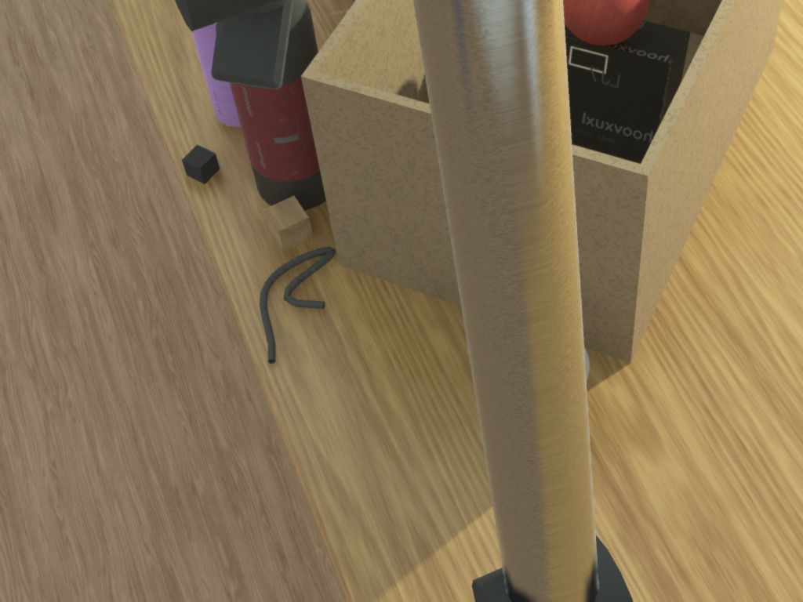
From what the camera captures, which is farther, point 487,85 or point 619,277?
point 619,277

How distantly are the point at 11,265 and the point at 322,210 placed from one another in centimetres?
109.0

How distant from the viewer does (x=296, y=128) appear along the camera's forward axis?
1082mm

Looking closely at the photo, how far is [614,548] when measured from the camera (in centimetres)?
94.5

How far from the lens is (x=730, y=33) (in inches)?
38.62

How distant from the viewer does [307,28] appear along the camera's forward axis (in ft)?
3.360

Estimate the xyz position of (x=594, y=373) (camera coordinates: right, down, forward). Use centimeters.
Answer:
(15.1, 5.7, 103.5)

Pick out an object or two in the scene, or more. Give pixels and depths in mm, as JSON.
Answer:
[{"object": "cube", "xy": [288, 223], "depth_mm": 1116}]

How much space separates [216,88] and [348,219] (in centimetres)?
21.9

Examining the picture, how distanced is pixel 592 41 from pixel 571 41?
3.5cm

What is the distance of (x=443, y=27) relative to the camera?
0.423 meters

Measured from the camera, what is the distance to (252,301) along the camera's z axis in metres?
1.106

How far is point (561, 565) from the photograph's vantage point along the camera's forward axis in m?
0.642

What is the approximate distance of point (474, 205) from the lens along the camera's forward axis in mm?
476

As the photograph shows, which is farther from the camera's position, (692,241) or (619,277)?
(692,241)

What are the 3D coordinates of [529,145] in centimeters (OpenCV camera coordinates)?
(4.4, -5.3, 45.3)

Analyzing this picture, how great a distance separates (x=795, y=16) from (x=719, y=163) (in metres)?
0.212

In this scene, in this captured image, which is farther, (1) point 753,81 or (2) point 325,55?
(1) point 753,81
